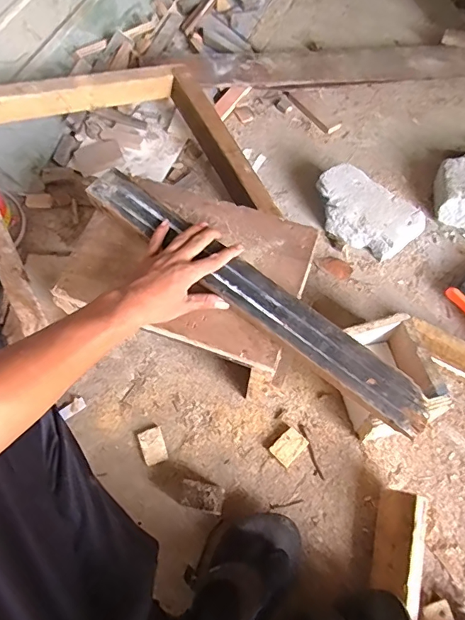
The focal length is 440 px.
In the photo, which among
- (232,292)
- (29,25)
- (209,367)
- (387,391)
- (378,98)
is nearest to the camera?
(387,391)

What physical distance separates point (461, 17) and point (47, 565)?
4.997 ft

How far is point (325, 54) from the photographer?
107.1cm

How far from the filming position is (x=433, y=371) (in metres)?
0.654

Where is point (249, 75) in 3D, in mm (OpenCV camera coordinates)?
(39, -549, 1024)

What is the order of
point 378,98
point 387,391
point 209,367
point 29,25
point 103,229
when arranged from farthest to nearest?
point 378,98, point 29,25, point 209,367, point 103,229, point 387,391

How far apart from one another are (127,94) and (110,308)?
627mm

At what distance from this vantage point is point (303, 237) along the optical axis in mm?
629

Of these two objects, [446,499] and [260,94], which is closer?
[446,499]

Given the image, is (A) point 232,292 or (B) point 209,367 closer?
(A) point 232,292

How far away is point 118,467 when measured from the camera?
0.700 m

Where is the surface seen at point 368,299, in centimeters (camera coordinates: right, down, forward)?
(25.5, -1.9, 82.1)

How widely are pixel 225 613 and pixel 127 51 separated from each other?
1.159m

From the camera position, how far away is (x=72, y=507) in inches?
19.77

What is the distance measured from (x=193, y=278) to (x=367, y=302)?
410 mm

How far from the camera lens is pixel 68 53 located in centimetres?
98.9

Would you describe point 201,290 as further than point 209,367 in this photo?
No

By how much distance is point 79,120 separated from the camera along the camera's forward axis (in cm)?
97.1

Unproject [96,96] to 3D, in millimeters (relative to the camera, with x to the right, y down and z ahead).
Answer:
(-272, -425, 872)

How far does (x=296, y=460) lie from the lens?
70.0 cm

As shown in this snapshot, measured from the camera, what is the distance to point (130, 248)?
632 mm

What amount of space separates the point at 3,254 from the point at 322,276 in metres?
0.551

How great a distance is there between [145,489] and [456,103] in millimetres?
1080
